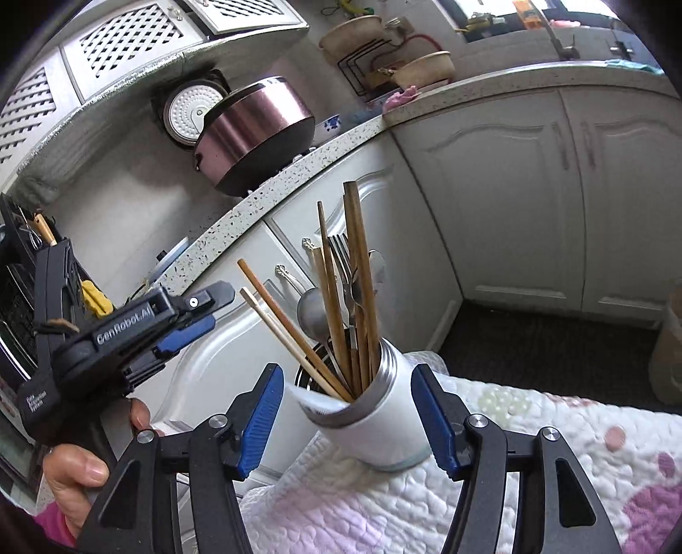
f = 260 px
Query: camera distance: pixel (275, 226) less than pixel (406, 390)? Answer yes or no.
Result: No.
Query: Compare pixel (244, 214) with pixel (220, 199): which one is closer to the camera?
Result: Pixel (244, 214).
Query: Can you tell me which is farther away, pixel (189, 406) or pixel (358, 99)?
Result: Pixel (358, 99).
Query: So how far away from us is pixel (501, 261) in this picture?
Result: About 69 centimeters.
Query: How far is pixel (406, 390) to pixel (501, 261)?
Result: About 70 centimeters.
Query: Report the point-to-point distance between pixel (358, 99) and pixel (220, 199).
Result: About 70 centimeters.
